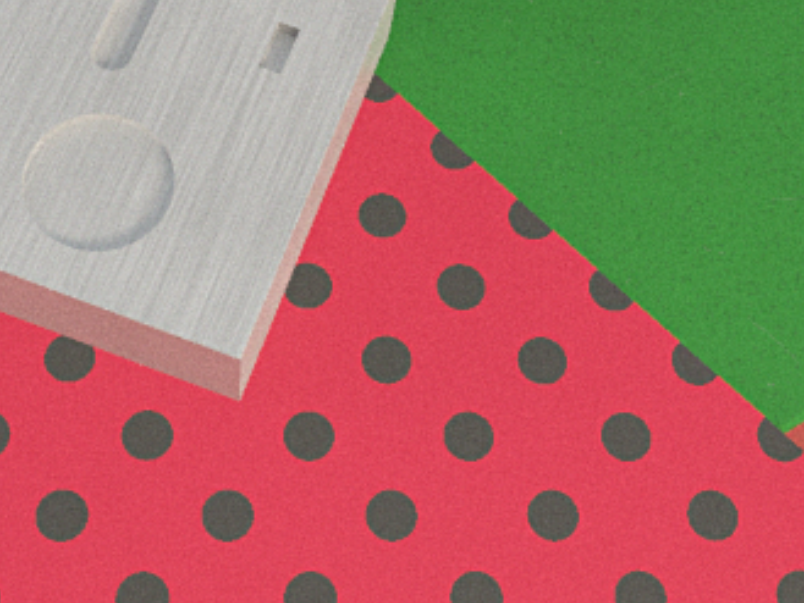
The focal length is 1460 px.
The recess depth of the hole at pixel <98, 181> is 0.4 cm.
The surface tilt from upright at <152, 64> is 90°.
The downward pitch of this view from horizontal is 69°.
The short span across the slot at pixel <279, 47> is 0.7 cm.
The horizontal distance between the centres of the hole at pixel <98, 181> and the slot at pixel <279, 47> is 7.1 cm.
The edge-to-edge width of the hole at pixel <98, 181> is 4.5 cm.
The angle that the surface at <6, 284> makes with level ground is 89°.
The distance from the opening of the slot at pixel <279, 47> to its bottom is 0.6 cm.
